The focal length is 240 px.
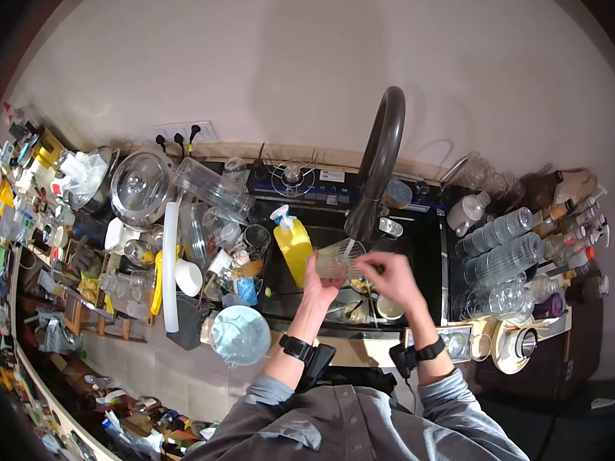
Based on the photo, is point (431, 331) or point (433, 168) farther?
point (433, 168)

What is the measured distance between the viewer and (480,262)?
0.465 metres

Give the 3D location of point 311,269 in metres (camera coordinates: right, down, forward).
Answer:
(0.008, 0.080, 0.481)

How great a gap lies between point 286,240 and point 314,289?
192 mm

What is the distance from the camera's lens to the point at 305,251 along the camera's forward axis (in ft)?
2.021

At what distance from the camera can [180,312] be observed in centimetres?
50.0

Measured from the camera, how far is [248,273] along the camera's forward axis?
0.646 m

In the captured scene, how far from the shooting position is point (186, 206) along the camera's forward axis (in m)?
0.546

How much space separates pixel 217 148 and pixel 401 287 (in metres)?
0.627

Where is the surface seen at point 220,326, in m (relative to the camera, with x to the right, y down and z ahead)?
(-0.203, 0.220, 0.487)

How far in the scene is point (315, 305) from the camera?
1.407 ft

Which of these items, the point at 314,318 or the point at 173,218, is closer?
the point at 314,318

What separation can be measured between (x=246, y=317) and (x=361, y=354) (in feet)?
0.941

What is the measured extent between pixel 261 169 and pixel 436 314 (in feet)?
2.063

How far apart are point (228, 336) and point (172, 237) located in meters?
0.271

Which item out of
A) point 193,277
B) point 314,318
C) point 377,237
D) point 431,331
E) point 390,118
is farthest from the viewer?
point 377,237

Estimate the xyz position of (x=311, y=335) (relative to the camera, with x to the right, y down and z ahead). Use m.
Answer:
(0.005, 0.194, 0.405)

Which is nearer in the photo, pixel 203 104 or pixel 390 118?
pixel 390 118

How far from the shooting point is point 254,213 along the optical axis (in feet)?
2.165

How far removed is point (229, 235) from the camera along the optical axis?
0.616 meters

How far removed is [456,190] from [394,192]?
22.7 centimetres

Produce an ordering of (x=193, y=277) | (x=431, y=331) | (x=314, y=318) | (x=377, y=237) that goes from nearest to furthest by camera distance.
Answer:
(x=431, y=331), (x=314, y=318), (x=193, y=277), (x=377, y=237)

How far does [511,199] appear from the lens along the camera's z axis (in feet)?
1.776
